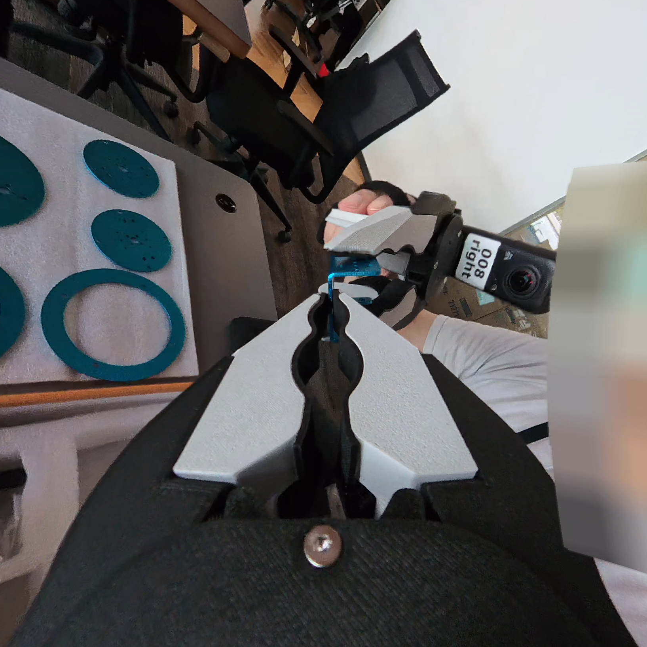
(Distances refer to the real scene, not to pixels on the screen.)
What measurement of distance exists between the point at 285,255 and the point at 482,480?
67.93 inches

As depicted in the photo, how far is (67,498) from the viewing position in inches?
7.71

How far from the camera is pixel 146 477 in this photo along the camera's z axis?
65 mm

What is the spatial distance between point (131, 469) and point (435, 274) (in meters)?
0.232

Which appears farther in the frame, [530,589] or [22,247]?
[22,247]

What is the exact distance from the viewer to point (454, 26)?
259.1 centimetres

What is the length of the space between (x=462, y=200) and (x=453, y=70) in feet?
3.671

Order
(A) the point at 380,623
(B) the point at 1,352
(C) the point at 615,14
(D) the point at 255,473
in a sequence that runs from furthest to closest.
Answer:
(C) the point at 615,14 → (B) the point at 1,352 → (D) the point at 255,473 → (A) the point at 380,623

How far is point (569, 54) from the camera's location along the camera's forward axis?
1997 millimetres

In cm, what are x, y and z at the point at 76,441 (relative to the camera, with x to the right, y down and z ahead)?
(-15.8, 7.6, 21.1)

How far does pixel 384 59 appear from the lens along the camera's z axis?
4.318ft

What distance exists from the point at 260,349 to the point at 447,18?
3765 millimetres

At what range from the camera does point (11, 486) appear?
0.189m

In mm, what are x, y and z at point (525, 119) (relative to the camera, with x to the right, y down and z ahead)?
(1391, -1398, 2145)

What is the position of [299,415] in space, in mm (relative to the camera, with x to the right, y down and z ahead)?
(-6, 22, 77)

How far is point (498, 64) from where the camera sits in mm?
2304

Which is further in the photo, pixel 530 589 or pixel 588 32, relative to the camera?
pixel 588 32

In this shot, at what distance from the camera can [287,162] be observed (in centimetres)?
122.0

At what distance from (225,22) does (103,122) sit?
0.393 metres

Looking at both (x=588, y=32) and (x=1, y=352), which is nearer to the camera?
(x=1, y=352)

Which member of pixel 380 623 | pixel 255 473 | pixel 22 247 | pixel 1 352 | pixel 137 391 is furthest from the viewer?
pixel 22 247

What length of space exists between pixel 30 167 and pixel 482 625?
463 millimetres

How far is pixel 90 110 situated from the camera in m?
0.406
